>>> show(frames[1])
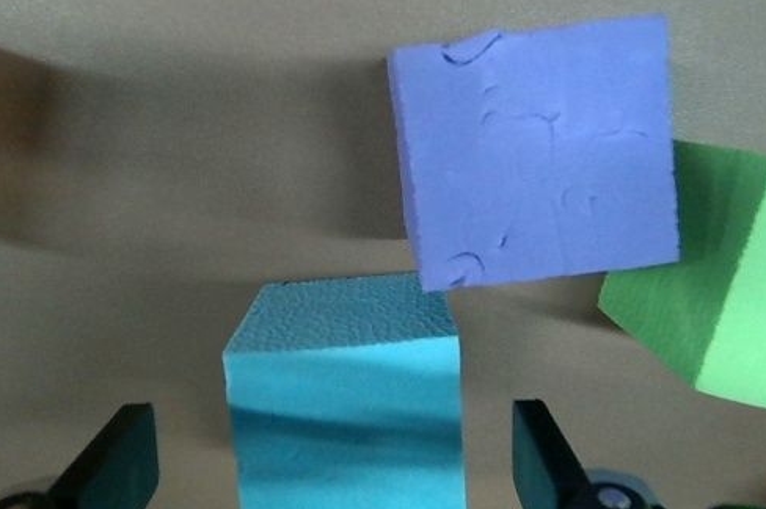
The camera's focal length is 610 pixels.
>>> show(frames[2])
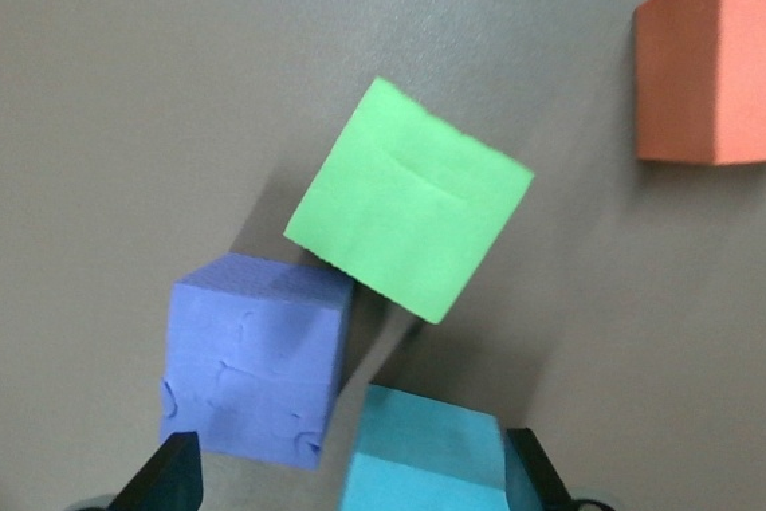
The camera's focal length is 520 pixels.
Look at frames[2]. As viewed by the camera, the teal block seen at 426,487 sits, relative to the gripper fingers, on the right.
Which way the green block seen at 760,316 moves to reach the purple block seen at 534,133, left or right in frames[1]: left.
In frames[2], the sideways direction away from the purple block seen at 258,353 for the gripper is right.
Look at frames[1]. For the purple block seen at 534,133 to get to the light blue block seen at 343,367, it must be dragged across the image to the left.
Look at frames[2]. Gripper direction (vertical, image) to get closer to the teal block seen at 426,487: down.
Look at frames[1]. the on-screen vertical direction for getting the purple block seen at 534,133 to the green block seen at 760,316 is down
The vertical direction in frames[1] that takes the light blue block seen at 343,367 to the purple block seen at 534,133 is up.
